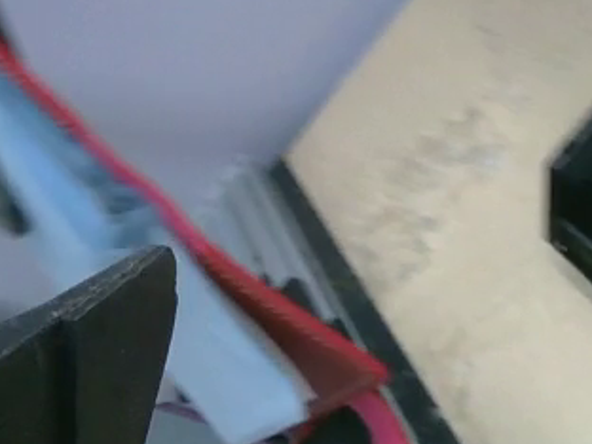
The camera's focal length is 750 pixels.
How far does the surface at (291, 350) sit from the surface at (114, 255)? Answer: approximately 63 mm
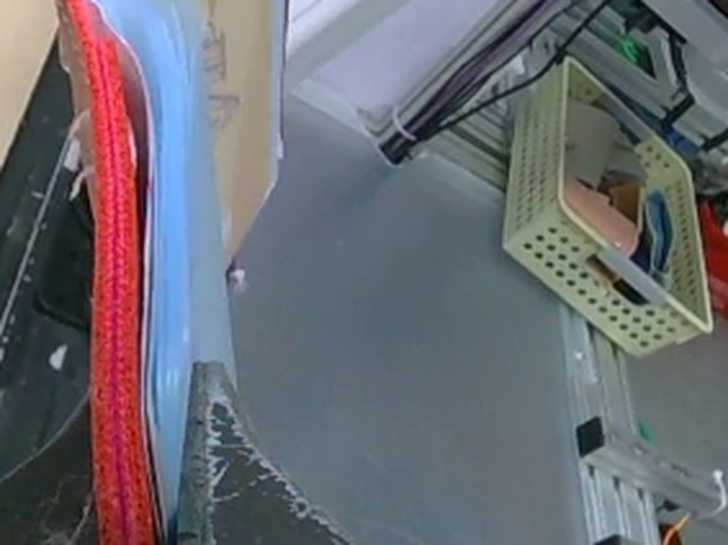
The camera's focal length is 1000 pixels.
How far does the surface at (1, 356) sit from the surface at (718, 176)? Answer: approximately 1567 mm
